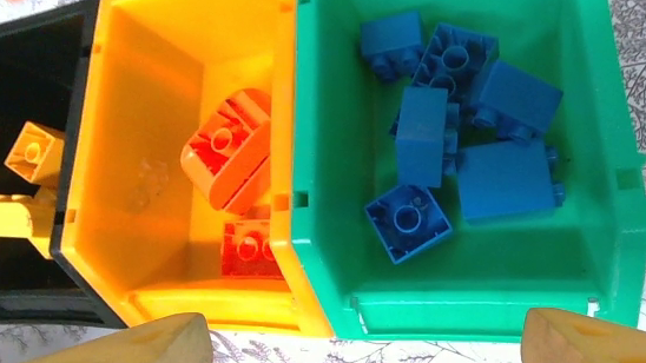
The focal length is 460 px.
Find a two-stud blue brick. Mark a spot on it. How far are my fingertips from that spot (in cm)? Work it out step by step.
Where the fingertips would meet: at (366, 331), depth ≈ 9.3 cm
Two-stud blue brick: at (408, 220), depth ≈ 21.8 cm
Forward = object depth - fingertip depth = 21.8 - 9.3 = 12.5 cm
Right of the fingertips ≈ 2.1 cm
Down from the fingertips ≈ -0.5 cm
Total distance = sqrt(forward^2 + right^2 + down^2) = sqrt(12.5^2 + 2.1^2 + (-0.5)^2) = 12.7 cm
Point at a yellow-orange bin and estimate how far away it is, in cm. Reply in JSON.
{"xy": [198, 35], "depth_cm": 27.5}
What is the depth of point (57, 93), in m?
0.34
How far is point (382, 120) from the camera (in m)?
0.26
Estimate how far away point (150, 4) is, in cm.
24.3
